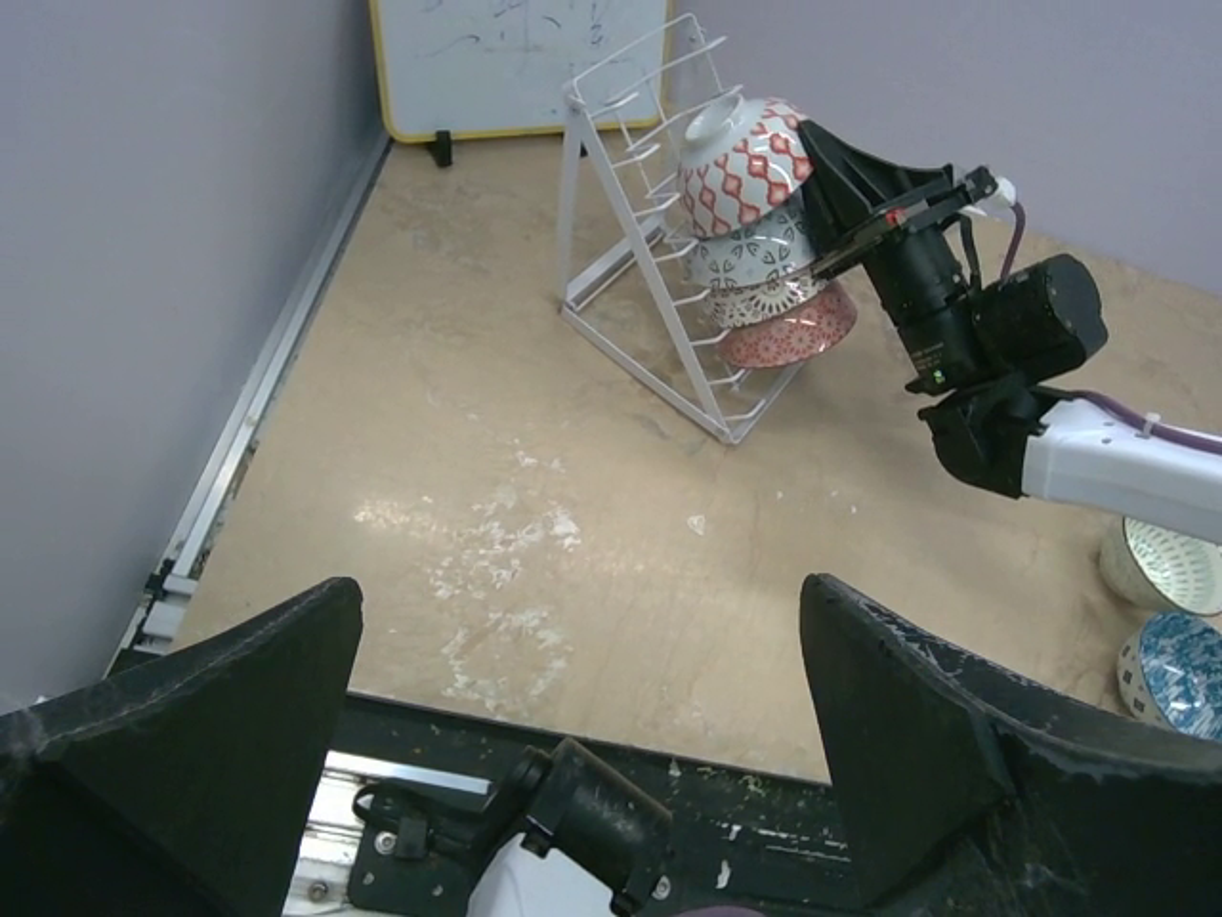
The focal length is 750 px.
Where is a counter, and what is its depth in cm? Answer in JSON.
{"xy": [573, 497], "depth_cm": 58.7}
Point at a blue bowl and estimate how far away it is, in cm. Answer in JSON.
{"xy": [1184, 671], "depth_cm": 62.1}
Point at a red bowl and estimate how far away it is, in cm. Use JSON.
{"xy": [785, 337], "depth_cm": 57.1}
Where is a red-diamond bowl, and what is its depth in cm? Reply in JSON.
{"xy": [741, 157], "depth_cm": 50.1}
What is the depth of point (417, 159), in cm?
70.4
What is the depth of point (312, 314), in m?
0.612
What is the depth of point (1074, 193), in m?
0.900
